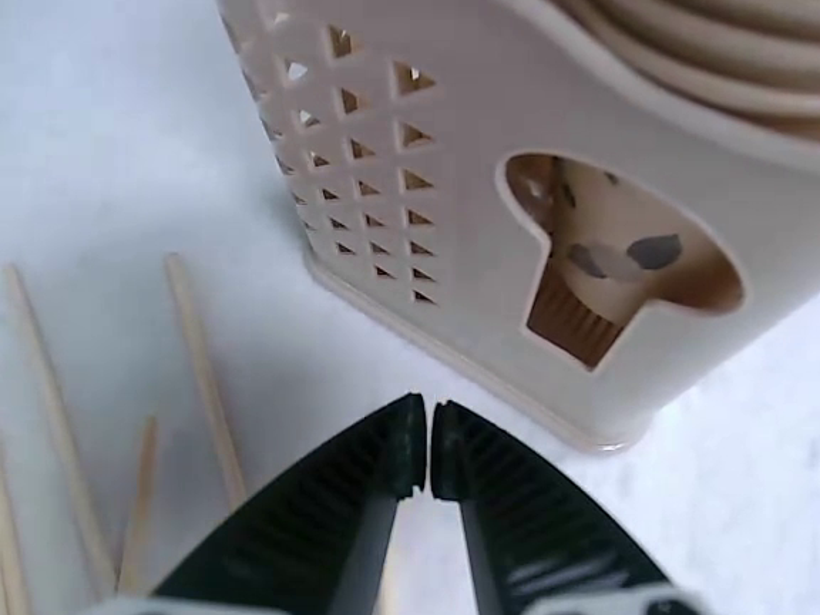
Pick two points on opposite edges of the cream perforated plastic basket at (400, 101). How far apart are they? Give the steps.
Real span ≈ 12.9 cm
Opposite edges: (246, 78), (777, 320)
Span in pixels = sqrt((777 - 246)^2 + (320 - 78)^2) = 584 px
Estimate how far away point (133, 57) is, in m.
0.30
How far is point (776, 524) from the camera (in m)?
0.21
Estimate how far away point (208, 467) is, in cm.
21.9
